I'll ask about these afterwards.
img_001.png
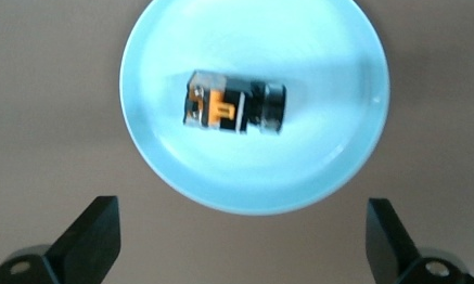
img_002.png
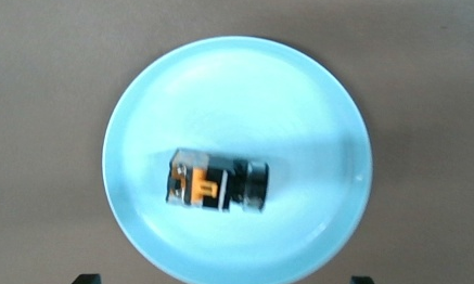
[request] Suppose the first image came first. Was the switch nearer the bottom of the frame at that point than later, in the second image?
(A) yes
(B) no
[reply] B
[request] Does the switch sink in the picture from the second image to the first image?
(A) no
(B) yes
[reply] A
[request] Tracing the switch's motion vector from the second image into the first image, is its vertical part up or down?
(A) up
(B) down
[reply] A
